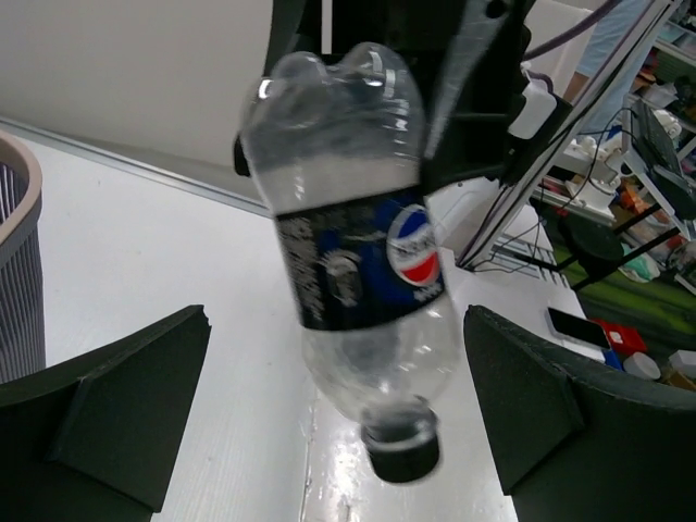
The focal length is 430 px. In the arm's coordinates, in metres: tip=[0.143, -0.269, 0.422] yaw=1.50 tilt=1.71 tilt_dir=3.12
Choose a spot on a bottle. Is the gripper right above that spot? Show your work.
Bottle: at (332, 135)
Going straight down, the gripper lands at: (334, 313)
Gap right in the picture ≈ -0.019 m
Gap up in the picture ≈ 0.018 m
Picture right, in the arm's axes = (cos(yaw), sin(yaw)) = (cos(1.50), sin(1.50)) = (0.071, 0.997)
Picture up, in the arm's axes = (-sin(yaw), cos(yaw)) = (-0.997, 0.071)
Move = gap right * picture right + gap up * picture up = -0.019 * (0.071, 0.997) + 0.018 * (-0.997, 0.071) = (-0.019, -0.018) m
Goal = tip + move = (0.143, -0.269) + (-0.019, -0.018) = (0.124, -0.287) m
Distance to move = sqrt((-0.019)^2 + (-0.018)^2) = 0.026 m
Lined up (within 0.02 m)? 0.026 >= 0.02, so no
